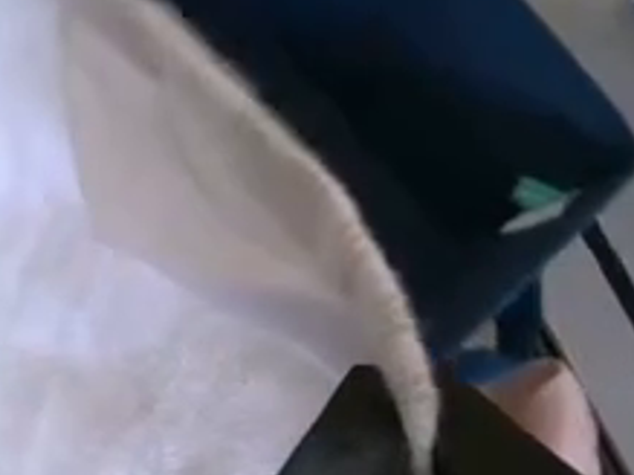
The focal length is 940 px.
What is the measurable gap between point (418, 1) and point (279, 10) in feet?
0.308

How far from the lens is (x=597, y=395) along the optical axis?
5.514ft

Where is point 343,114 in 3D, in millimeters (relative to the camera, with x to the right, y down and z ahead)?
(16, -75, 573)

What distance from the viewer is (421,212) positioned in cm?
56.1

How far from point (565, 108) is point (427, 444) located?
0.460 meters

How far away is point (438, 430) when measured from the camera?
0.085m

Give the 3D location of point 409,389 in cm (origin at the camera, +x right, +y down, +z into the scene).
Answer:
(0.9, 1.6, 9.5)

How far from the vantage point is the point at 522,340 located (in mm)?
427

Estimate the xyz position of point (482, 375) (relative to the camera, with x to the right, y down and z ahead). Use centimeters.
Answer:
(6.9, 5.8, 39.2)

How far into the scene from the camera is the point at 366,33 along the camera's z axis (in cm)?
56.9

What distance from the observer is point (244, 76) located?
54.8 cm

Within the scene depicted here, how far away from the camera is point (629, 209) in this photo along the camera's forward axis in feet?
6.499

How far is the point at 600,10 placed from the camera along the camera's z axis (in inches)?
91.11

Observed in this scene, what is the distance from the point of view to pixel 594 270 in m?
1.837
